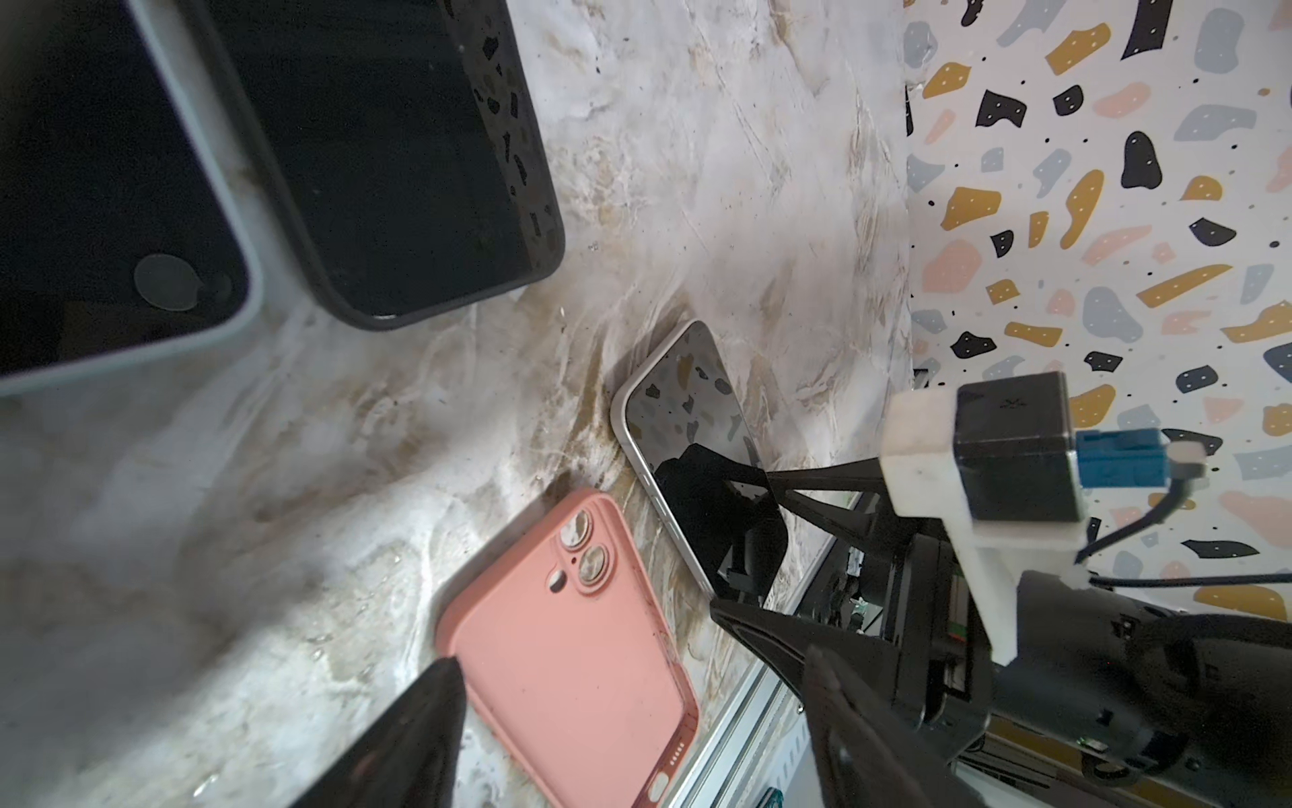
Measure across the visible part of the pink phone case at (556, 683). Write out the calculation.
Physical size ≈ 8.2 cm
Endpoints: (490, 726), (662, 617)
Size in pixels = √((662 - 490)² + (726 - 617)²) = 204 px
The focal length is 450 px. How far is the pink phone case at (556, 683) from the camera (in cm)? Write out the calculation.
Depth = focal length × physical size / size in pixels = 450 × 8.2 / 204 = 18.1 cm
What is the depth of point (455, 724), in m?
0.088
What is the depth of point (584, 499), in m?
0.161
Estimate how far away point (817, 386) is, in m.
0.333
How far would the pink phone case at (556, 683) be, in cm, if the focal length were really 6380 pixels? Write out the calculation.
Depth = focal length × physical size / size in pixels = 6380 × 8.2 / 204 = 256.5 cm
